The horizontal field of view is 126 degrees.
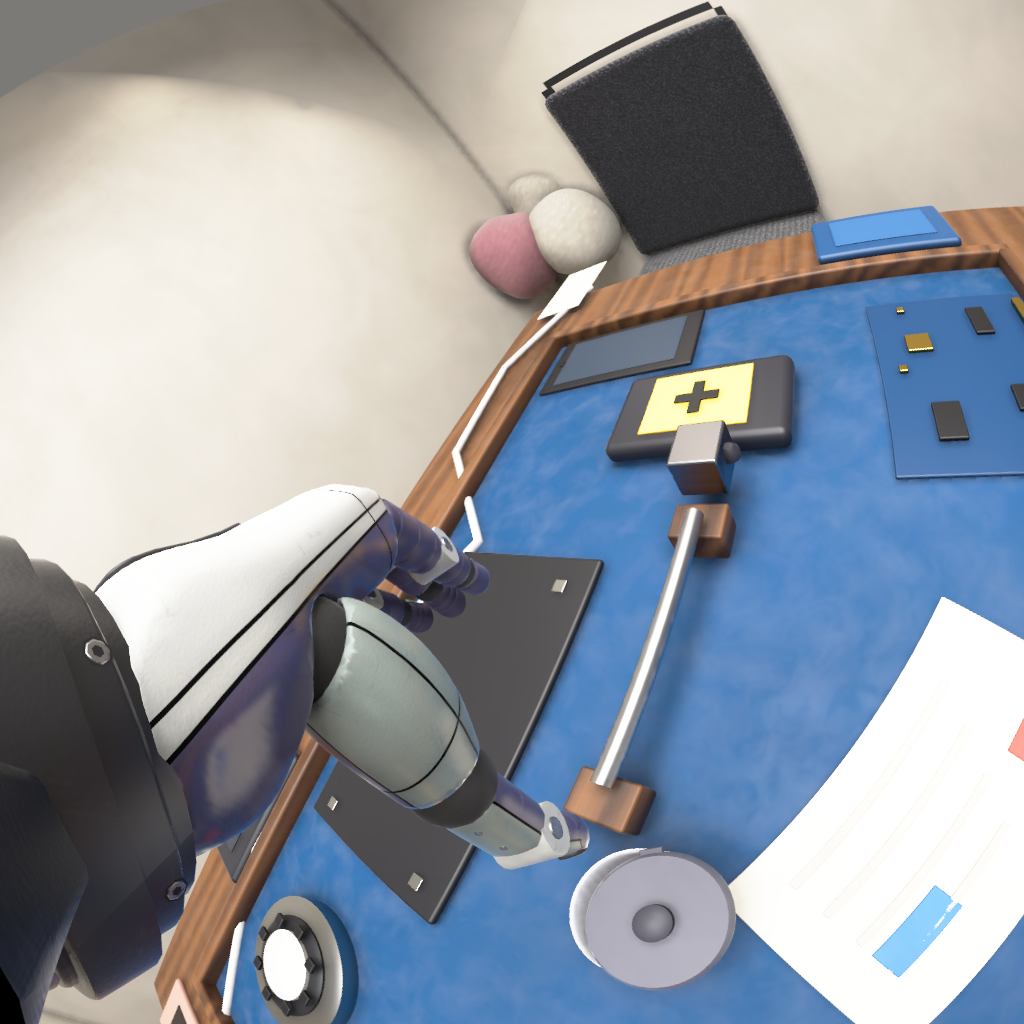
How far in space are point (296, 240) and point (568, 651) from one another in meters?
1.327

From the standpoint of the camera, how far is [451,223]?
1.520 m

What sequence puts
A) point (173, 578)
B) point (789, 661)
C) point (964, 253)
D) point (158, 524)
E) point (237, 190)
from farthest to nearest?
point (237, 190) > point (158, 524) > point (964, 253) > point (789, 661) > point (173, 578)

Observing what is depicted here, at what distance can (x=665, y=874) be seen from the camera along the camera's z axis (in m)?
0.215

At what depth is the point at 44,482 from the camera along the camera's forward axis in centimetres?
66.3

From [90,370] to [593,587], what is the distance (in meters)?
1.165

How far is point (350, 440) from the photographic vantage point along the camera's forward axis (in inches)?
49.66

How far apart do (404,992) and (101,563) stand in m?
1.027

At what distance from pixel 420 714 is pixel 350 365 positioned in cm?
134.3

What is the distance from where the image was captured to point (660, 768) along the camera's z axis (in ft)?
1.055

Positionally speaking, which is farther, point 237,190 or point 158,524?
point 237,190

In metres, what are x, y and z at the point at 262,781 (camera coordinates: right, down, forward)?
(-0.036, 0.039, 0.053)

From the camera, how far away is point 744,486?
44.8 cm

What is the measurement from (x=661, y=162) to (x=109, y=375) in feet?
5.899

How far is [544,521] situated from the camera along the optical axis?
23.88 inches

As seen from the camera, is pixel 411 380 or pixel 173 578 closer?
pixel 173 578

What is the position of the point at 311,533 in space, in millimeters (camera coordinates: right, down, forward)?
(-40, 4, 88)

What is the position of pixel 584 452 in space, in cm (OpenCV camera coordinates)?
(10.2, -8.4, 65.1)

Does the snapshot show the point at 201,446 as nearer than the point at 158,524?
No

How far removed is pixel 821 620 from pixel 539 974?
1.214 feet

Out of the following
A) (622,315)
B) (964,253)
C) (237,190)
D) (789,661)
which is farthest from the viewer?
(237,190)

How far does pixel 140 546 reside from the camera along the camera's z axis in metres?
0.841

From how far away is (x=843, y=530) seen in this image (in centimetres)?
34.6
